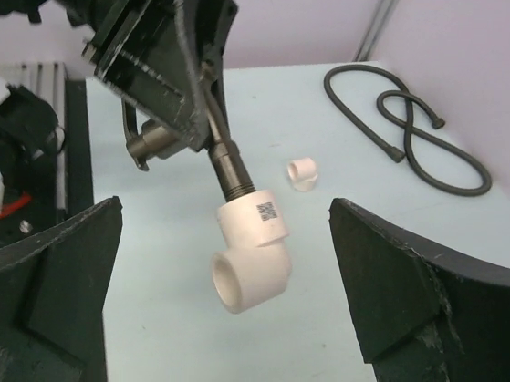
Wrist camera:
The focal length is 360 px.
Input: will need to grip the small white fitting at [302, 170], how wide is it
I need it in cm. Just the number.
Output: 4.2
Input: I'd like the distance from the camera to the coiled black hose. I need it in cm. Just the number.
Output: 77.8
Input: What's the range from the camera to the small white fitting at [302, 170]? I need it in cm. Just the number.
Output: 54.2
